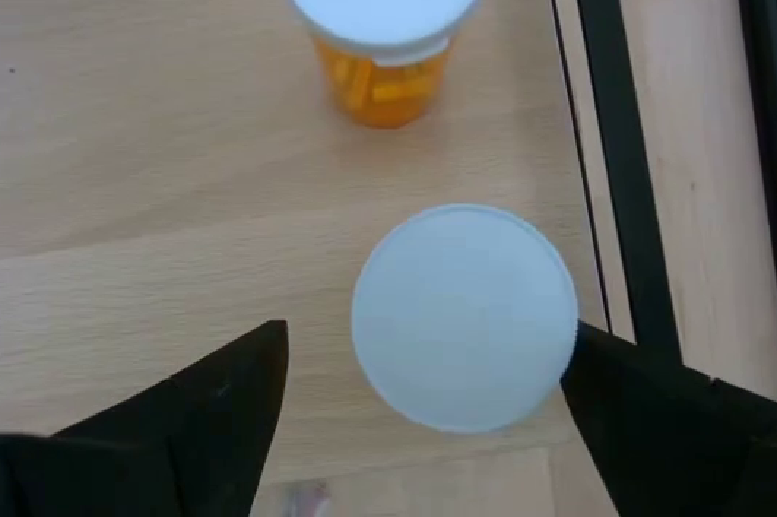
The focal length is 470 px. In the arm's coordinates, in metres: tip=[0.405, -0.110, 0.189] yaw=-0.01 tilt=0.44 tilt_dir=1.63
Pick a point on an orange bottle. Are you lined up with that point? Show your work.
Orange bottle: pixel (383, 32)
Where the gripper would land: (418, 335)
Offset right in the image: about -0.009 m
Offset up in the image: about 0.061 m
Image right, in the arm's axes = (cos(yaw), sin(yaw)) = (cos(-0.01), sin(-0.01)) = (1.000, -0.010)
Image up, in the arm's axes = (-sin(yaw), cos(yaw)) = (0.010, 1.000)
Move = offset right * image right + offset up * image up = -0.009 * (1.000, -0.010) + 0.061 * (0.010, 1.000) = (-0.008, 0.061) m
New position = tip + move = (0.405, -0.110) + (-0.008, 0.061) = (0.397, -0.049) m
Distance to move = sqrt((-0.008)^2 + 0.061^2) = 0.062 m
Lined up (within 0.02 m)? 0.062 >= 0.02, so no
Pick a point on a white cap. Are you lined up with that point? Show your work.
White cap: pixel (465, 297)
Where the gripper would land: (418, 335)
Offset right in the image: about 0.007 m
Offset up in the image: about 0.009 m
Image right, in the arm's axes = (cos(yaw), sin(yaw)) = (cos(-0.01), sin(-0.01)) = (1.000, -0.010)
Image up, in the arm's axes = (-sin(yaw), cos(yaw)) = (0.010, 1.000)
Move = offset right * image right + offset up * image up = 0.007 * (1.000, -0.010) + 0.009 * (0.010, 1.000) = (0.007, 0.009) m
New position = tip + move = (0.405, -0.110) + (0.007, 0.009) = (0.412, -0.101) m
Distance to move = sqrt(0.007^2 + 0.009^2) = 0.011 m
Lined up (within 0.02 m)? 0.011 < 0.02, so yes
